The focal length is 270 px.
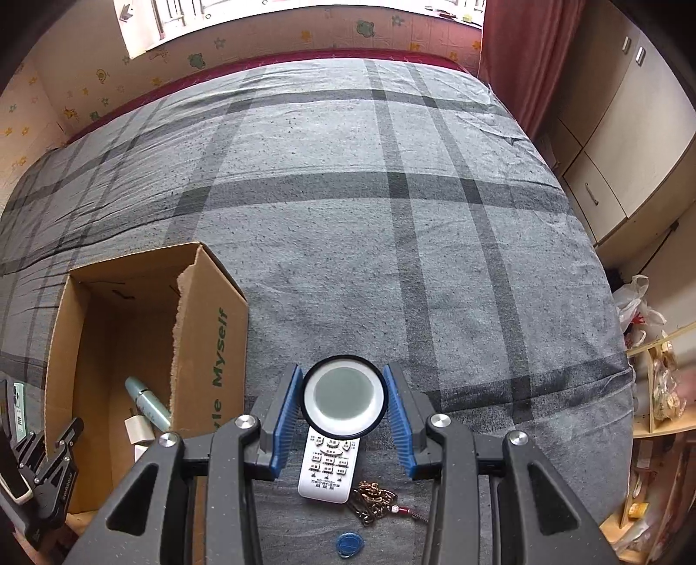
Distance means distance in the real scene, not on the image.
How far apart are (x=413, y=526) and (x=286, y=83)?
2.682ft

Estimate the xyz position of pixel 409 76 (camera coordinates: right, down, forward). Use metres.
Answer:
(0.170, -0.575, 0.487)

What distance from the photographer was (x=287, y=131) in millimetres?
403

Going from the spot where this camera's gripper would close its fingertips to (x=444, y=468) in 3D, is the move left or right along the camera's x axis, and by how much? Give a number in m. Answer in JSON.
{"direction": "right", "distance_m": 0.025}

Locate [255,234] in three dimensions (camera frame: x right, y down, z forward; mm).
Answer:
(-110, -83, 315)

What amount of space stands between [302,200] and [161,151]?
391 millimetres

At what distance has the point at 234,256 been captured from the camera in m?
0.302

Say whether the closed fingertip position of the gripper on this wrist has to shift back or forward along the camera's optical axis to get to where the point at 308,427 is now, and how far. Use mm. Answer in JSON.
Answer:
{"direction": "forward", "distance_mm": 104}

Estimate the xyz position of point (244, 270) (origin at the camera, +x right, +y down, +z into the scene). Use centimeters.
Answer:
(-11.5, -3.5, 29.4)

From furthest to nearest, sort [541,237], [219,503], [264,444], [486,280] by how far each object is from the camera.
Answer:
[541,237] > [486,280] > [264,444] > [219,503]

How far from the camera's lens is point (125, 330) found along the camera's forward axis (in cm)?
26.5

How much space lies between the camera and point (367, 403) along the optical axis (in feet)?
0.334

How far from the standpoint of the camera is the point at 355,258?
0.985 feet

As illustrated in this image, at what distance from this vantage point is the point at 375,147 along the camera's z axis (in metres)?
0.379

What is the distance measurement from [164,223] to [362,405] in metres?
0.395

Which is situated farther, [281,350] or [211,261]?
[281,350]

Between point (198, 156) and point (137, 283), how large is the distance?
30.4 cm

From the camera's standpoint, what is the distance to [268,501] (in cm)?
20.0

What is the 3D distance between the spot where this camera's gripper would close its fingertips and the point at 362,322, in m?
0.145

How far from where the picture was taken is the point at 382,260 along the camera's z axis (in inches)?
11.79

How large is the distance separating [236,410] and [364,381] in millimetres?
164

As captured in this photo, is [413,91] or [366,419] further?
[413,91]

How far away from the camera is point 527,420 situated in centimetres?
22.1

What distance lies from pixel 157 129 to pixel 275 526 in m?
0.798

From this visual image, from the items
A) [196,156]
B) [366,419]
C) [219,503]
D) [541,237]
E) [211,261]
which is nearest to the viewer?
[219,503]

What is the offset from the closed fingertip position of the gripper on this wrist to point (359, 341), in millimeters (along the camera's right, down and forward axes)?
(15, 4, 136)

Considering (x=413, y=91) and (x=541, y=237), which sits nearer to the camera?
(x=541, y=237)
